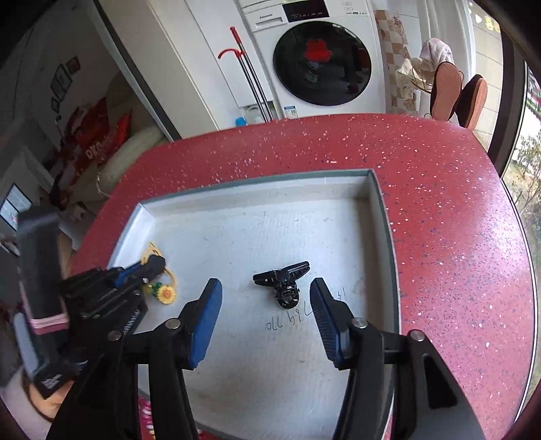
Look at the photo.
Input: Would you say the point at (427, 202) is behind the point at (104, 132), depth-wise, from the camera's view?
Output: no
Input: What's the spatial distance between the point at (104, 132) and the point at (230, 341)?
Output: approx. 228.9 cm
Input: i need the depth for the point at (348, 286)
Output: approx. 14.4 cm
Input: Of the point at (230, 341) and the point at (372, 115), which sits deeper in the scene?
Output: the point at (372, 115)
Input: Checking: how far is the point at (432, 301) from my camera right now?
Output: approx. 11.4 cm
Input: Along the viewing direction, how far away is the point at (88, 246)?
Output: approx. 34.1 cm
